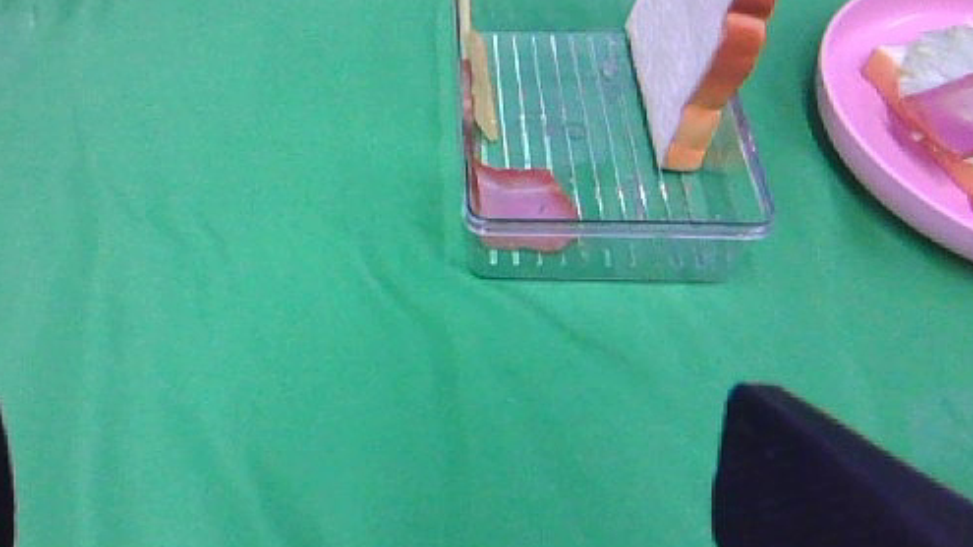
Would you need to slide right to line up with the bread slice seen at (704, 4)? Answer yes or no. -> yes
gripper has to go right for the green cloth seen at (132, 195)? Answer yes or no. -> no
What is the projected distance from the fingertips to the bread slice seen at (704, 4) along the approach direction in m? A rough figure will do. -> 0.35m
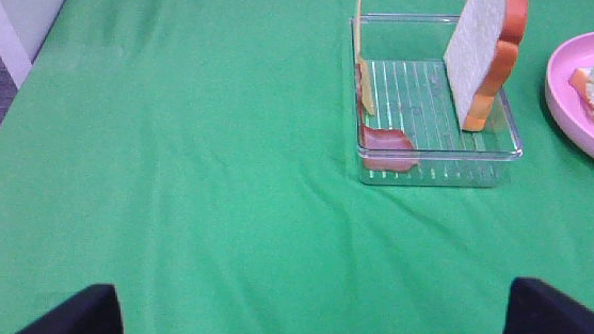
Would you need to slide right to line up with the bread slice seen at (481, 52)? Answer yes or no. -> yes
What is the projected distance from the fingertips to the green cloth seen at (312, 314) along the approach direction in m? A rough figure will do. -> 0.22m
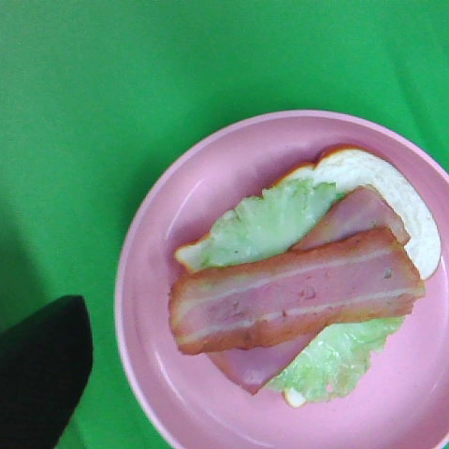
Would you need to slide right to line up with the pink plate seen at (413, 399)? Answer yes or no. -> yes
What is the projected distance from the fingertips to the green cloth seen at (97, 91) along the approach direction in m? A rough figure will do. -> 0.18m
